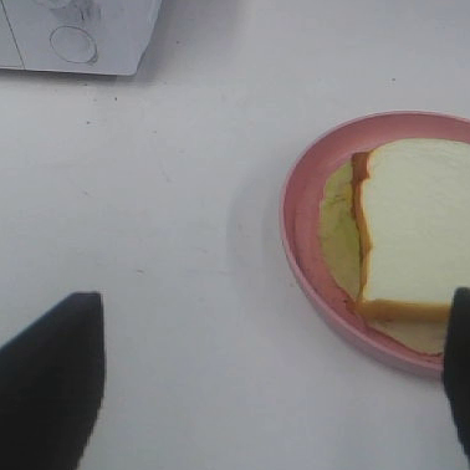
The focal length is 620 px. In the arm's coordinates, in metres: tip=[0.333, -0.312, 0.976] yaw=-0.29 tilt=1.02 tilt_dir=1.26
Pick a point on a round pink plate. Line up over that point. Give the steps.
Round pink plate: at (312, 167)
Spot straight below the gripper: below the image
Error right in the image ≈ 0.042 m
Error up in the image ≈ 0.227 m
Image right, in the arm's axes = (cos(yaw), sin(yaw)) = (cos(-0.29), sin(-0.29)) = (0.958, -0.286)
Image up, in the arm's axes = (-sin(yaw), cos(yaw)) = (0.286, 0.958)
Move = error right × image right + error up × image up = 0.042 × (0.958, -0.286) + 0.227 × (0.286, 0.958) = (0.105, 0.205) m
Goal = tip + move = (0.333, -0.312) + (0.105, 0.205) = (0.438, -0.107) m
Distance to move = √(0.105² + 0.205²) = 0.230 m
Lined up before the move (within 0.02 m)? 0.230 ≥ 0.02, so no
